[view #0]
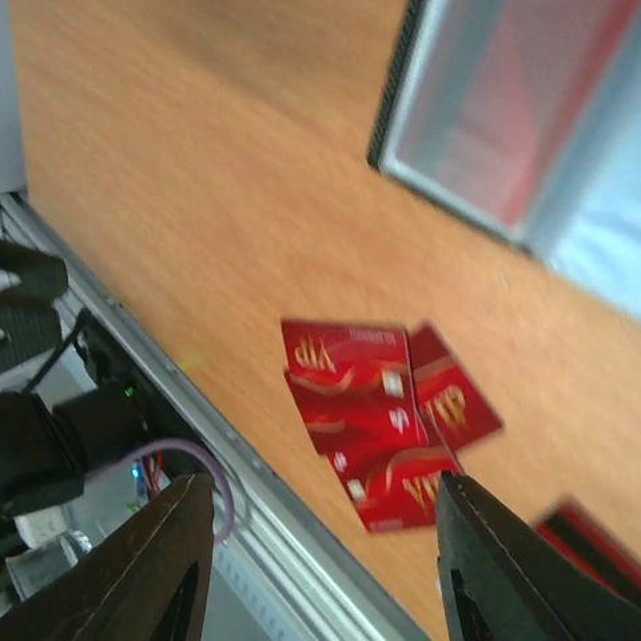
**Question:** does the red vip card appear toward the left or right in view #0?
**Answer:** right

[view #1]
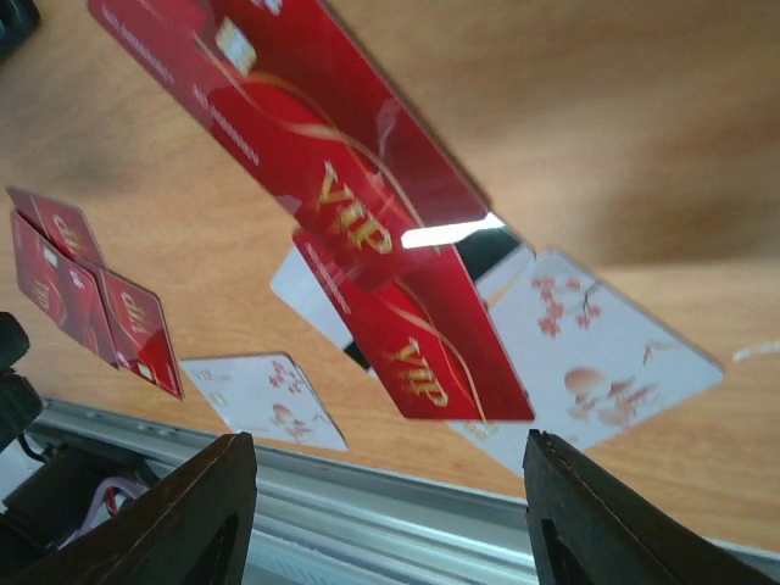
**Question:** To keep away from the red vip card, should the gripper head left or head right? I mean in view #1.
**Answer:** right

